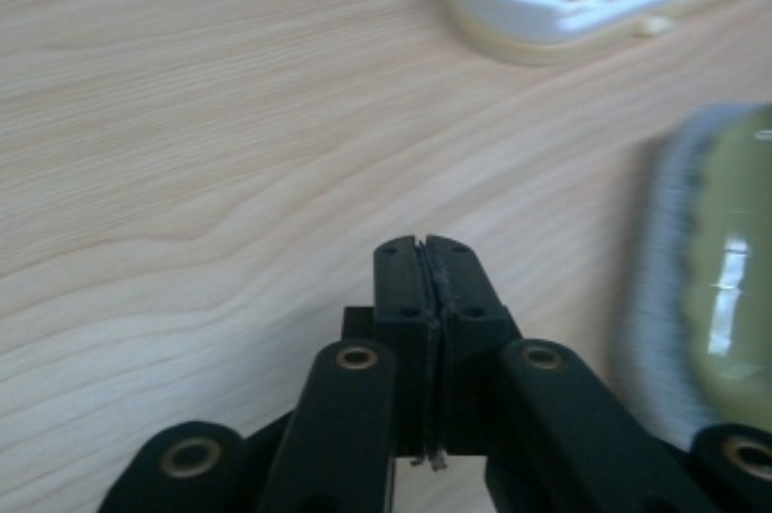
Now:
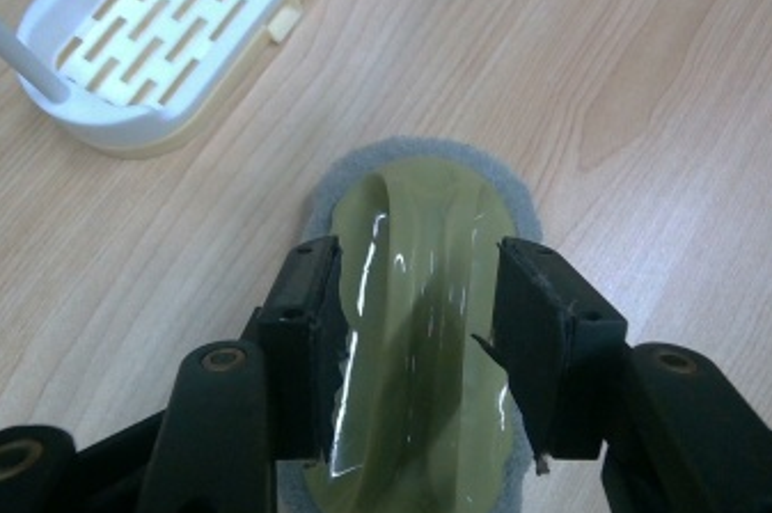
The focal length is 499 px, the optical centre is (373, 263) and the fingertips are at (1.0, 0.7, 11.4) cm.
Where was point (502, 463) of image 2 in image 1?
out of view
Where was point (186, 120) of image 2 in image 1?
[567, 41]
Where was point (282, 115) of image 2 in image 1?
[636, 82]
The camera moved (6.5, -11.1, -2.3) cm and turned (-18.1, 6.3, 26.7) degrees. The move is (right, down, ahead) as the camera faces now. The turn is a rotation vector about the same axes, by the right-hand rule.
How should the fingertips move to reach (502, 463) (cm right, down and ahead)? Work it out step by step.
Match in image 1: out of view, so can't triangulate
Depth ~ 14.1 cm
Right of the camera = (x - centre x) * depth / focal length = (502 - 373) * 14.1 / 499 = 3.6 cm
Down from the camera = (y - centre y) * depth / focal length = (463 - 263) * 14.1 / 499 = 5.7 cm
Offset = (right, down, depth) - fingertips = (3.6, 5.7, 14.1) - (1.0, 0.7, 11.4) = (2.6, 5.0, 2.7) cm
Would the fingertips close on that exact spot? no
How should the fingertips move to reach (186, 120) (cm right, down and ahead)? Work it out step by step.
Match in image 1: (567, 41)
Lens distortion: small
Without the rotation = (567, 41) rotated by (18.1, -6.3, -26.7) degrees = (361, -245)
Disparity in y = -245 - 120 = -365 px
Pixels from centre = -245 - 263 = -508 px
Depth = (focal length * move down - pixels from centre * move ahead) / disparity = (499 * (-11.1) - (-508) * (-2.3)) / (-365) = (-5538.9 - 1168.4) / (-365) = -6707.3 / (-365) = 18.4 cm
Right of the camera = (x - centre x) * depth / focal length = (186 - 373) * 18.4 / 499 = -6.9 cm
Down from the camera = (y - centre y) * depth / focal length = (120 - 263) * 18.4 / 499 = -5.3 cm
Offset = (right, down, depth) - fingertips = (-6.9, -5.3, 18.4) - (1.0, 0.7, 11.4) = (-7.9, -6.0, 7.0) cm
Would the fingertips close on that exact spot? no
